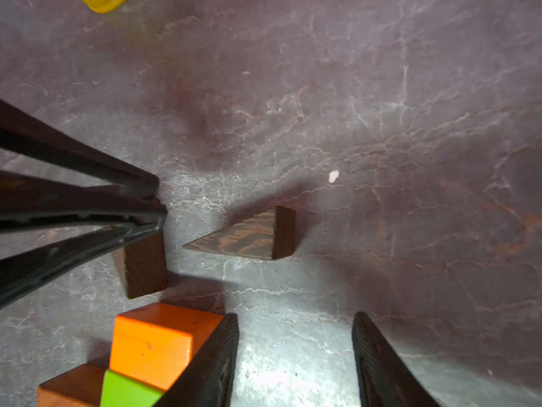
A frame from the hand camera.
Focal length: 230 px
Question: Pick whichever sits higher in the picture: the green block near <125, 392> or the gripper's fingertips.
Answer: The gripper's fingertips

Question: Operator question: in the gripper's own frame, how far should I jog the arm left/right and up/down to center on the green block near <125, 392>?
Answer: 97 mm left, then 63 mm down

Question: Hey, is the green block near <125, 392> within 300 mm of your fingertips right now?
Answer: Yes

